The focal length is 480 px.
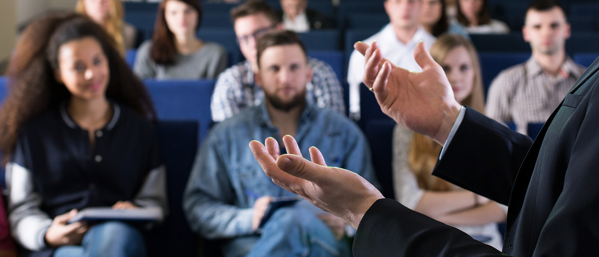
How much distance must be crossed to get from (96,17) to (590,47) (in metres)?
2.64

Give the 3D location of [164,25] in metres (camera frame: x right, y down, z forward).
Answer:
(-0.63, -0.48, 2.24)

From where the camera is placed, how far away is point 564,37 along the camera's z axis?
6.92 ft

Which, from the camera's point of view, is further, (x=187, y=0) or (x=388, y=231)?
(x=187, y=0)

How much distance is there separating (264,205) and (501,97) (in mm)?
1316

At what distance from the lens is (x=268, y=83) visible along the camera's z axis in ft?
4.64

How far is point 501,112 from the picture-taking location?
2039mm

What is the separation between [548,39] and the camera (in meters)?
2.03

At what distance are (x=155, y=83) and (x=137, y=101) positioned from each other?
0.41 meters

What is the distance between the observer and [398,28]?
7.04 ft

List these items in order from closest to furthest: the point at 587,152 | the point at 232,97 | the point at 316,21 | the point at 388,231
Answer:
the point at 587,152, the point at 388,231, the point at 232,97, the point at 316,21

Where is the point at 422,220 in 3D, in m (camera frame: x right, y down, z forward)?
(0.11, 0.08, 0.42)

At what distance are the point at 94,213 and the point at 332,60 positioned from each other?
1523mm

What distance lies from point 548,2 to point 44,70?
1.94 meters

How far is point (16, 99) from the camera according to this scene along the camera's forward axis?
1.31m

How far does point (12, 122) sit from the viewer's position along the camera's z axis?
128cm

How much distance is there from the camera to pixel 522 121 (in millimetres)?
2006

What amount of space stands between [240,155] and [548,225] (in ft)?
3.33

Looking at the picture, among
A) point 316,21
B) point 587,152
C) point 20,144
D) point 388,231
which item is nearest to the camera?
point 587,152

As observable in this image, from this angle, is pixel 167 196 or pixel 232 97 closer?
pixel 167 196

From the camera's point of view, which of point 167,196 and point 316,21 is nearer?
point 167,196

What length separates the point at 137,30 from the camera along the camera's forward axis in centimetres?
297

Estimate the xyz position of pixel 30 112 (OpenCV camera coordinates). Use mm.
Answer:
(-724, -43, 1297)
